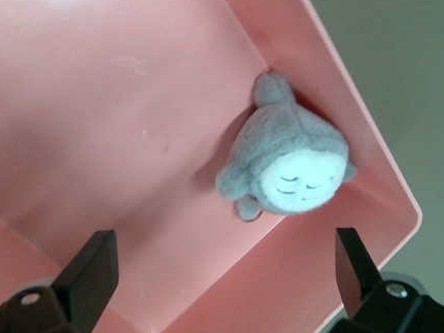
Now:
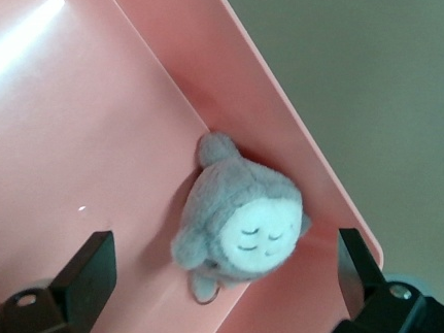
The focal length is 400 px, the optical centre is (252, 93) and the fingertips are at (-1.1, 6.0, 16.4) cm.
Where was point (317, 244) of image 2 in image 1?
[360, 191]
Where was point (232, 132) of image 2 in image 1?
[289, 74]
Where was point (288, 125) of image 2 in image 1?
[341, 85]
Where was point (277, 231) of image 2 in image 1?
[316, 181]
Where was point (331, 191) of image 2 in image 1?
[377, 151]
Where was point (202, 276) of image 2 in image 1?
[245, 203]
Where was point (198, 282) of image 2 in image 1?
[242, 206]
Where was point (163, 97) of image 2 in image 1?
[222, 26]
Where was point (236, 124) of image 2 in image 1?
[293, 68]
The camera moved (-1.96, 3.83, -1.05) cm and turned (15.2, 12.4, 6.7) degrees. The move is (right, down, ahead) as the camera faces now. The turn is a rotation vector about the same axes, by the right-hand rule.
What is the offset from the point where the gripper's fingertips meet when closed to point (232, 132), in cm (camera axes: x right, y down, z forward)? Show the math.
In image 1: (289, 74)
Lens distortion: small
Corrected for the turn = (289, 74) rotated by (-15.2, -12.4, -6.7) degrees = (205, 183)
Disparity in y = 183 - 132 = 51 px
Pixels from centre = 183 - 93 = 90 px
Depth = (focal length * move down - pixels from centre * move ahead) / disparity = (400 * 3.83 - 90 * (-1.05)) / 51 = (1532 - (-94.5)) / 51 = 1626.5 / 51 = 31.9 cm
Right of the camera = (x - centre x) * depth / focal length = (232 - 252) * 31.9 / 400 = -1.6 cm
Down from the camera = (y - centre y) * depth / focal length = (132 - 93) * 31.9 / 400 = 3.1 cm
From the fingertips = (right, down, depth) - fingertips = (-1.6, 3.1, 31.9) - (-1.1, 6.0, 16.4) = (-0.5, -2.9, 15.5) cm
Would the fingertips close on that exact spot? no
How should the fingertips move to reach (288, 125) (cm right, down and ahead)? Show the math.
In image 1: (341, 85)
Lens distortion: small
Corrected for the turn = (341, 85) rotated by (-15.2, -12.4, -6.7) degrees = (259, 187)
Disparity in y = 187 - 125 = 62 px
Pixels from centre = 187 - 93 = 94 px
Depth = (focal length * move down - pixels from centre * move ahead) / disparity = (400 * 3.83 - 94 * (-1.05)) / 62 = (1532 - (-98.7)) / 62 = 1630.7 / 62 = 26.3 cm
Right of the camera = (x - centre x) * depth / focal length = (288 - 252) * 26.3 / 400 = 2.4 cm
Down from the camera = (y - centre y) * depth / focal length = (125 - 93) * 26.3 / 400 = 2.1 cm
From the fingertips = (right, down, depth) - fingertips = (2.4, 2.1, 26.3) - (-1.1, 6.0, 16.4) = (3.5, -3.9, 9.9) cm
Would the fingertips close on that exact spot? no
